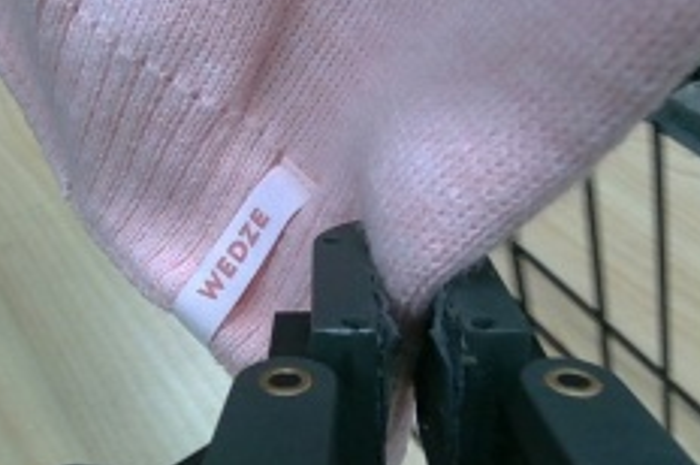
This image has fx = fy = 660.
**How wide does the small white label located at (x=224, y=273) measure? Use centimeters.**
Looks like 1.1 cm.

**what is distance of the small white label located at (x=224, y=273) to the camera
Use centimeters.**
Its depth is about 14.9 cm.

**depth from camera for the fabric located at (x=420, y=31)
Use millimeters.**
Its depth is about 101 mm.

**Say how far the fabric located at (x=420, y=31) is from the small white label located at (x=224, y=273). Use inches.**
The distance is about 2.9 in.

